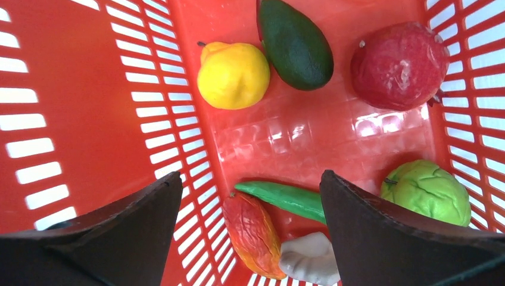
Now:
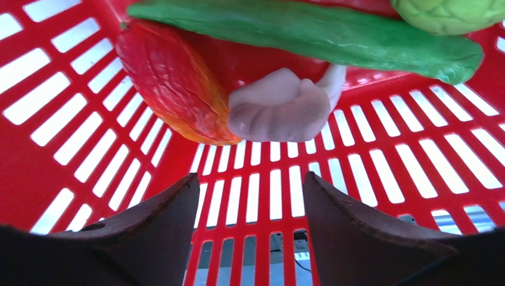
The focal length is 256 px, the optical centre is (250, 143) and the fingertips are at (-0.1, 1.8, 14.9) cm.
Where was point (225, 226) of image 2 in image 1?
out of view
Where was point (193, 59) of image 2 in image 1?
[265, 218]
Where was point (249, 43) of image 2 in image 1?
[299, 214]
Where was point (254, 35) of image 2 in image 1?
[302, 211]
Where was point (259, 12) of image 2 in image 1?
[307, 200]
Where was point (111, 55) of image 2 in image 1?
[217, 205]
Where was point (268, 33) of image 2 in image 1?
[311, 211]
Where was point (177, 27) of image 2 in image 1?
[259, 198]
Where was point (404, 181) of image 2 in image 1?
out of view
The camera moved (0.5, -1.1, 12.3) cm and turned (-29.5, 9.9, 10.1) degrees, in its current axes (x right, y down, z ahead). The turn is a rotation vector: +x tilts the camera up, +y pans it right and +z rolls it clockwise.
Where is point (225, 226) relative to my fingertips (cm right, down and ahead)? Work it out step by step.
Same point in image 1: out of view, so can't triangulate
Depth ≈ 17.2 cm
Right of the camera = (x - centre x) × depth / focal length = (225 - 250) × 17.2 / 256 = -1.7 cm
Down from the camera = (y - centre y) × depth / focal length = (226 - 143) × 17.2 / 256 = 5.6 cm
Offset = (right, down, depth) - fingertips = (-1.7, 5.6, 17.2) - (-0.1, 1.8, 14.9) = (-1.6, 3.8, 2.3) cm
If I closed now, would that point be between the fingertips? no
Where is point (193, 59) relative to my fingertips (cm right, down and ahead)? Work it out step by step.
Same point in image 1: (265, 218)
Lens distortion: small
Corrected for the turn = (265, 218) rotated by (29.5, -9.9, -10.1) degrees = (221, 84)
Disparity in x = 221 - 193 = 28 px
Pixels from centre = 221 - 250 = -29 px
Depth = (focal length × move right - pixels from centre × move ahead) / disparity = (256 × 0.5 - (-29) × 12.3) / 28 = (128 - (-356.7)) / 28 = 484.7 / 28 = 17.3 cm
Right of the camera = (x - centre x) × depth / focal length = (193 - 250) × 17.3 / 256 = -3.9 cm
Down from the camera = (y - centre y) × depth / focal length = (59 - 143) × 17.3 / 256 = -5.7 cm
Offset = (right, down, depth) - fingertips = (-3.9, -5.7, 17.3) - (-0.1, 1.8, 14.9) = (-3.8, -7.5, 2.4) cm
If I closed now, would that point be between the fingertips? no
